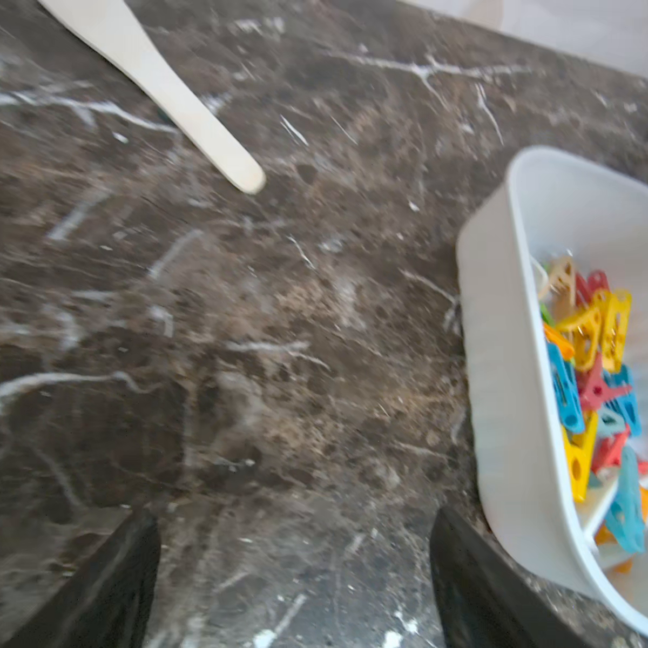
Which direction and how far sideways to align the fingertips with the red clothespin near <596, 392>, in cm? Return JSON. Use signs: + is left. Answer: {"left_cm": -19.7}
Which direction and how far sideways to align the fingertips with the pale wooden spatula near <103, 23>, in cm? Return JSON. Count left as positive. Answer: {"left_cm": 12.7}
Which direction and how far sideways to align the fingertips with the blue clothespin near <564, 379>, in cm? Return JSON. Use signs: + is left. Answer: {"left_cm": -16.5}
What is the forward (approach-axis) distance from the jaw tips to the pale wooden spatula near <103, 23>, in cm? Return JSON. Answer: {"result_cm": 24.3}
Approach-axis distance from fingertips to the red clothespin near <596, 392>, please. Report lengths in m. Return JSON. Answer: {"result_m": 0.128}
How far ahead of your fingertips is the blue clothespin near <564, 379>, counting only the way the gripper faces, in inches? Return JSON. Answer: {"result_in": 4.7}
